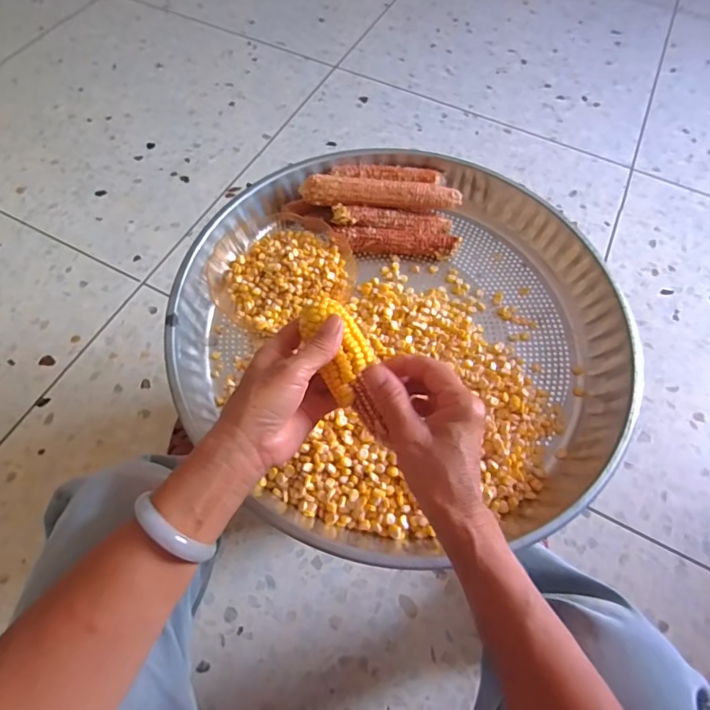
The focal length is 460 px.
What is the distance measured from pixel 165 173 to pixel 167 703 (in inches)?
43.69

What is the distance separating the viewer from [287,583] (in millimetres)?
750

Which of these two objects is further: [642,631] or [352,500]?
[352,500]

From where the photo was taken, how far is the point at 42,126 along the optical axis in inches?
45.86

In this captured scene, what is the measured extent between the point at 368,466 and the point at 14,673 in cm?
29.5

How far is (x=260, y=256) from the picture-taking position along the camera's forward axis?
565 millimetres

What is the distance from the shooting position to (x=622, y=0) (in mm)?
1640

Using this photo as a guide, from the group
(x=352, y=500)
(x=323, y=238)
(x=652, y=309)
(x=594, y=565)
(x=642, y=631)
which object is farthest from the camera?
(x=652, y=309)

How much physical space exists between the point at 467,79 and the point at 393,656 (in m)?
1.47

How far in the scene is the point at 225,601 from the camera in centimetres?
73.5

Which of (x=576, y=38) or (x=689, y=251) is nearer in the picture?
(x=689, y=251)

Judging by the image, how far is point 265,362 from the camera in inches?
13.52

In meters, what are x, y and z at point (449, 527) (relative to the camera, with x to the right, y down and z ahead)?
(0.061, 0.111, 0.306)

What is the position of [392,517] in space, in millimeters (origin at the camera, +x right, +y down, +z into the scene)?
(35, 152, 445)

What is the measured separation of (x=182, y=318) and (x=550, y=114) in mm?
1284

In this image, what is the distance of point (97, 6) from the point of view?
140.5 cm

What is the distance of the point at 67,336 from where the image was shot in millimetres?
908

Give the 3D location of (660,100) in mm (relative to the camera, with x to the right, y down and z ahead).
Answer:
(939, -786, 1391)

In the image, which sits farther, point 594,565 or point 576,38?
point 576,38

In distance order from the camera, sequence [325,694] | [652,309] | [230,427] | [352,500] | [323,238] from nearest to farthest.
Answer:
[230,427] < [352,500] < [323,238] < [325,694] < [652,309]

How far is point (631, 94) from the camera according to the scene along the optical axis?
4.542 feet

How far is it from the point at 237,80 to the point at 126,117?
0.33 meters

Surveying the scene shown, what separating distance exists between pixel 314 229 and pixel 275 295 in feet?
0.37
